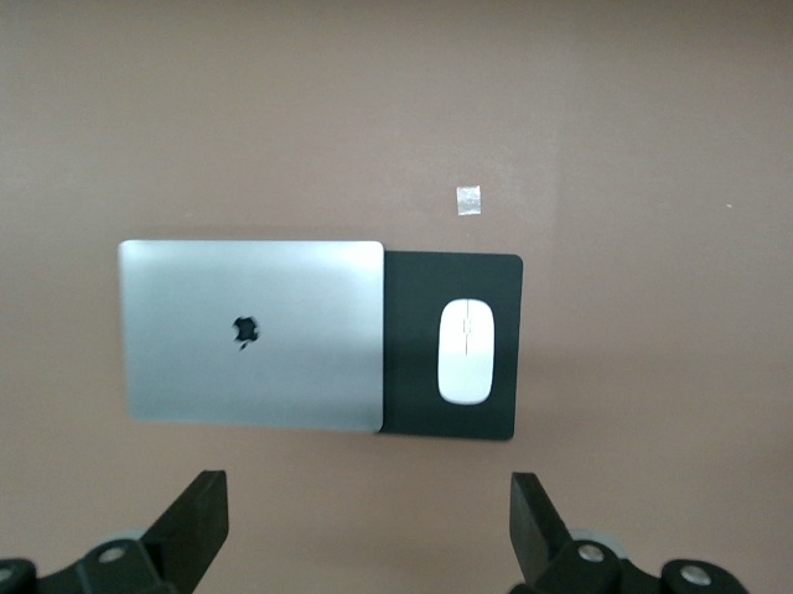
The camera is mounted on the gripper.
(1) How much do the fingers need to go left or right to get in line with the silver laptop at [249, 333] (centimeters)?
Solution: Around 16 centimeters to the left.
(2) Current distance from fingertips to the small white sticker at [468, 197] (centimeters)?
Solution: About 39 centimeters straight-line.
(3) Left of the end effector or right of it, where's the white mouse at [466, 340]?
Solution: Pretty sure it's right.
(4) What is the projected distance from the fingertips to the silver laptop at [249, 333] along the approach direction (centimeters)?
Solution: Still 37 centimeters.
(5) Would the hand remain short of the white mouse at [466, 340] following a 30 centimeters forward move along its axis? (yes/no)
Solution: yes
